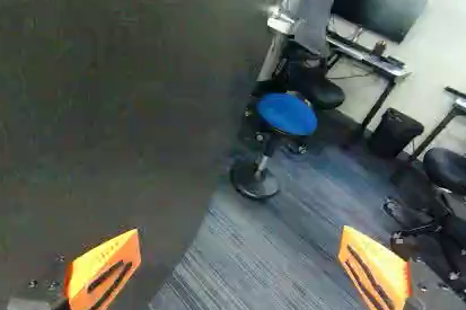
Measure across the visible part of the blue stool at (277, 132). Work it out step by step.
True size ≈ 60.9 cm
Endpoints: (246, 196), (295, 97)
Size in pixels = √((295 - 246)² + (196 - 97)²) = 110 px
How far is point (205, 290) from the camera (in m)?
1.103
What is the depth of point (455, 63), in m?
2.263
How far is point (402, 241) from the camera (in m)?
1.701
